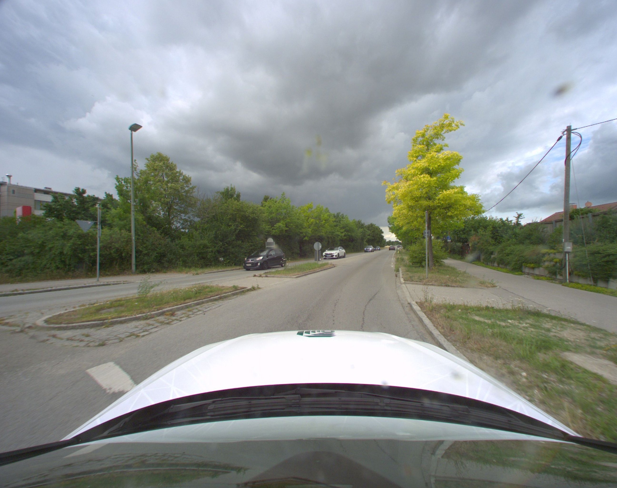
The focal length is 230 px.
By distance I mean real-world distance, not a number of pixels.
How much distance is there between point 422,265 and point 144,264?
55.2ft

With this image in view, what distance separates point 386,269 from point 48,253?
17.4m

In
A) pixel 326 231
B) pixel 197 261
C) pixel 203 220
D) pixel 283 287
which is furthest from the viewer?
pixel 326 231

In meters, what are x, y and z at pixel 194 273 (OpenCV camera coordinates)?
(-6.89, 1.76, 13.45)

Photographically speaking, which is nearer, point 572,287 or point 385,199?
point 572,287

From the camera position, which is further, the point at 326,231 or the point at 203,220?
the point at 326,231

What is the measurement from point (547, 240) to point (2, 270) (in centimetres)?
2738

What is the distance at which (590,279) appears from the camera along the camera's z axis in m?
8.81

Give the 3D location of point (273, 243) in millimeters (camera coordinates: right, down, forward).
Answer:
(-4066, 127, 23781)

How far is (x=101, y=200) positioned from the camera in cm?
1532

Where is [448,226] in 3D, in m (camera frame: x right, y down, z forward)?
(10.86, -1.25, 18.55)

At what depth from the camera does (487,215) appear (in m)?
30.4

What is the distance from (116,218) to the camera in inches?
533

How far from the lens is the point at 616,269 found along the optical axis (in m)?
7.90

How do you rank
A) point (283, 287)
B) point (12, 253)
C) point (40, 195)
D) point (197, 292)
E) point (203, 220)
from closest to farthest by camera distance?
point (197, 292) < point (283, 287) < point (12, 253) < point (203, 220) < point (40, 195)

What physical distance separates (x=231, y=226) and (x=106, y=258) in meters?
8.05

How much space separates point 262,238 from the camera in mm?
24489

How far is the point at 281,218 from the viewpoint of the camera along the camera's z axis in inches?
1073

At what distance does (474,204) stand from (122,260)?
722 inches

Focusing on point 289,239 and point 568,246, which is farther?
point 289,239

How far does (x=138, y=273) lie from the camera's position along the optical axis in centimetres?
1305

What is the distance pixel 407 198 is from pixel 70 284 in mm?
14764

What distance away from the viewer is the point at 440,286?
313 inches
